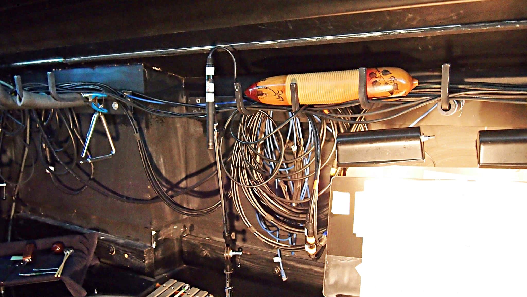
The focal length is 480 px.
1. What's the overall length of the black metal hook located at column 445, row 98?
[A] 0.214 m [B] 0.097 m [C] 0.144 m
B
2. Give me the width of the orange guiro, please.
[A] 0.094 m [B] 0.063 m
B
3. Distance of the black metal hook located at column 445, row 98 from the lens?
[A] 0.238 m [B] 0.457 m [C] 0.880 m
C
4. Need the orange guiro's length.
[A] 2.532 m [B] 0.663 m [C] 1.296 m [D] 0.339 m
D
